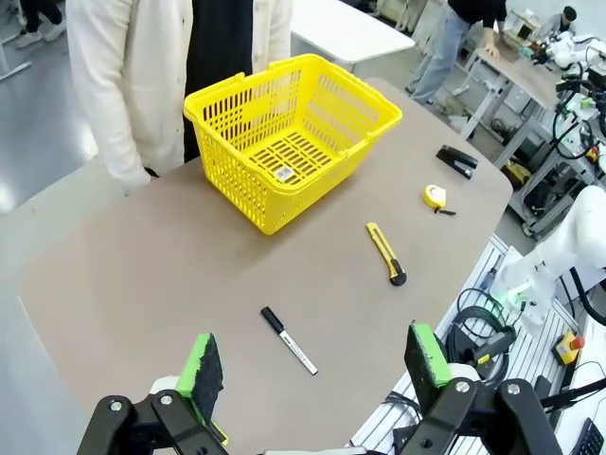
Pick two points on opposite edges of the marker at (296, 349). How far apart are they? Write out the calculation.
True size ~ 13.7 cm
Endpoints: (263, 309), (317, 373)
Apparent size = sqrt((317 - 263)**2 + (373 - 309)**2) = 84 px
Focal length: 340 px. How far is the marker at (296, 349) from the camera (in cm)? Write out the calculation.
Distance from the camera = focal length * true size / apparent size = 340 * 13.7 / 84 = 55.5 cm
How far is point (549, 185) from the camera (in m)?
2.245
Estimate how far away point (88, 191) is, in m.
1.570
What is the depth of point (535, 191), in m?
2.109
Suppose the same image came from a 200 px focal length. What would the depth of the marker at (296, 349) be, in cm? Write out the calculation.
Distance from the camera = focal length * true size / apparent size = 200 * 13.7 / 84 = 32.6 cm
